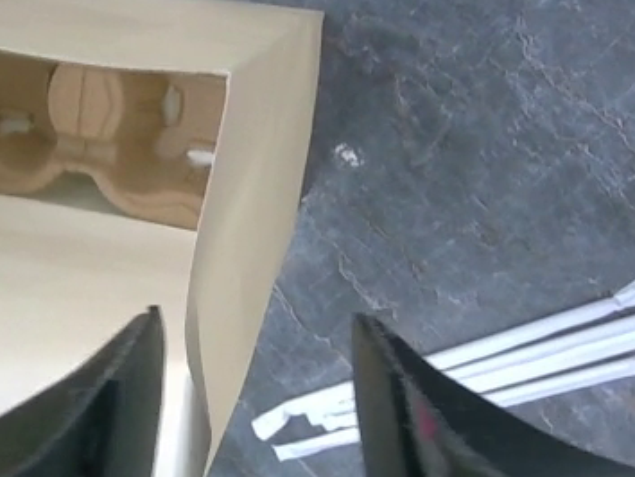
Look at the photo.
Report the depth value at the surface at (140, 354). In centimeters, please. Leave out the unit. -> 12.2
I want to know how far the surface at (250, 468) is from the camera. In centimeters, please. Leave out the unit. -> 44.3
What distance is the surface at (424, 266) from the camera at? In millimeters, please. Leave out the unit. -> 391
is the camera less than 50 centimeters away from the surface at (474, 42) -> Yes.
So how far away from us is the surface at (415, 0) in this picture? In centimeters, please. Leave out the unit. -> 34.8
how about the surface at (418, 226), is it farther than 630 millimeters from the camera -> No.
